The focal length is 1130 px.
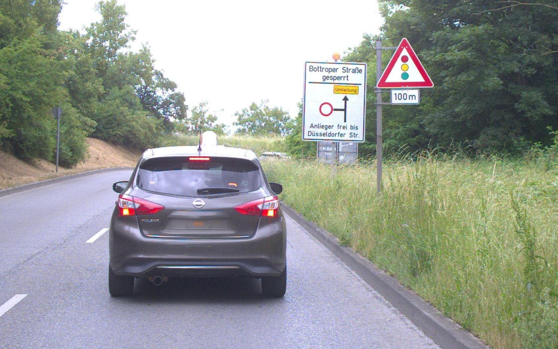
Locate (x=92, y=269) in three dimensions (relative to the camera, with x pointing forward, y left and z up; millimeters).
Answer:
(13909, 2299, -1165)

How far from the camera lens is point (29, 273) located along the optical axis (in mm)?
13360

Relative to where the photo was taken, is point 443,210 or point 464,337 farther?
point 443,210

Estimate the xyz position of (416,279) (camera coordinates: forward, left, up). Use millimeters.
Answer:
(11028, -1343, -1019)

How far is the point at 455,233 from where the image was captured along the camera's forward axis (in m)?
10.9

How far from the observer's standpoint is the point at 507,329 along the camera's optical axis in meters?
7.79

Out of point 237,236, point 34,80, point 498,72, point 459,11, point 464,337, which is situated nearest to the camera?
point 464,337

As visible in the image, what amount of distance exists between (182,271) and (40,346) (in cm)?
222

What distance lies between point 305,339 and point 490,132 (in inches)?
1382

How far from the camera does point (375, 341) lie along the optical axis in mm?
9053

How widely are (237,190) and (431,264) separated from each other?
2.00m

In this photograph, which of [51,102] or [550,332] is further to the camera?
[51,102]

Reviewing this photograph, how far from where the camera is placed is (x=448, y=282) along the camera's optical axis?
9.84m

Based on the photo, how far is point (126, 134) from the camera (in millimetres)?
77383

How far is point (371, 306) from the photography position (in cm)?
1118

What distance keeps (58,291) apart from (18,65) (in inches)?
1161

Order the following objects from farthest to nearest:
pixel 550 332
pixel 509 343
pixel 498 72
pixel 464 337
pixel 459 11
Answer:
pixel 459 11 > pixel 498 72 > pixel 464 337 > pixel 509 343 > pixel 550 332

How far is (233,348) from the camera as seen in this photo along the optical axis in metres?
8.57

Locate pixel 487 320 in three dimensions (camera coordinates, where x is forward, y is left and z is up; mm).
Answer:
(8431, -1555, -1085)

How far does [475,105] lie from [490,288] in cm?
2692

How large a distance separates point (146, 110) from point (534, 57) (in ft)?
154

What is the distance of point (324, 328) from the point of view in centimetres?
961

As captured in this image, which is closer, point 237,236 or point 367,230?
point 237,236
